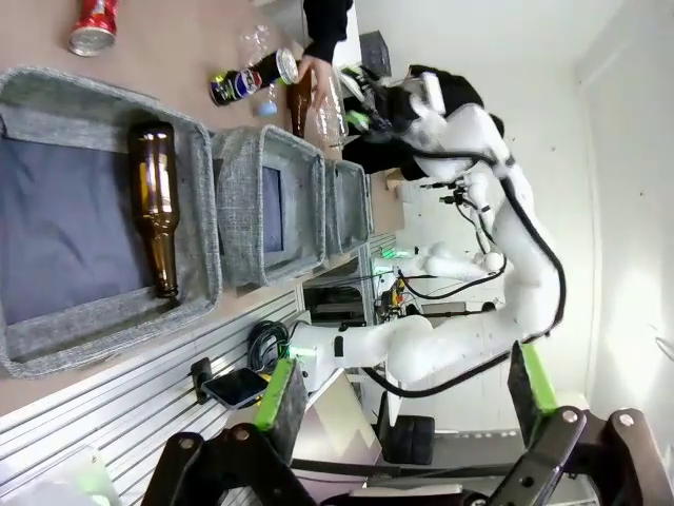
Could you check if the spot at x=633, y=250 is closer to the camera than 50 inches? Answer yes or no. No
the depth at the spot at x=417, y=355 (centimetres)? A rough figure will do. 89
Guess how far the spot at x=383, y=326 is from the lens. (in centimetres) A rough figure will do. 101
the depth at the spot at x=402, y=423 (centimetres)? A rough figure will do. 278
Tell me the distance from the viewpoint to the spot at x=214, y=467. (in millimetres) 88
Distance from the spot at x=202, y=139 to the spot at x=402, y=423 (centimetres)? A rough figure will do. 284
